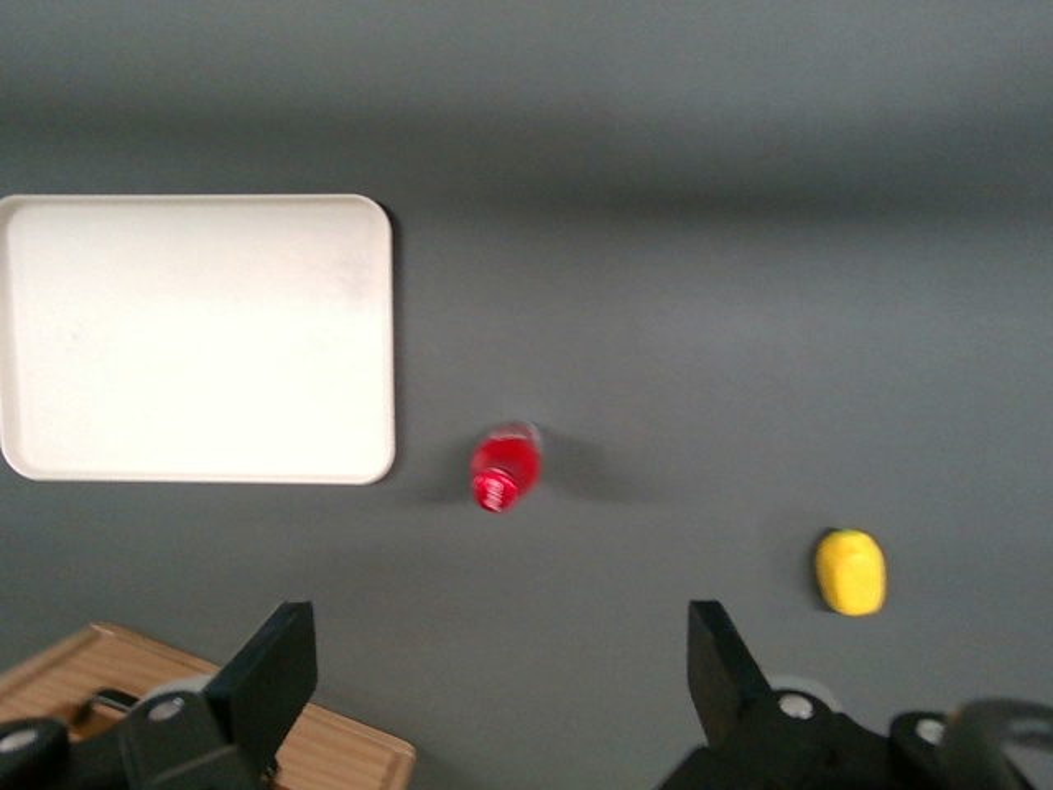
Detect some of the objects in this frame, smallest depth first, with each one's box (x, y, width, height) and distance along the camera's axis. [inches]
1. red bottle: [471, 421, 70, 91], 17.5 in
2. yellow lemon: [816, 530, 71, 86], 22.1 in
3. wooden box: [0, 625, 415, 165], 22.3 in
4. white rectangular tray: [0, 196, 395, 288], 23.4 in

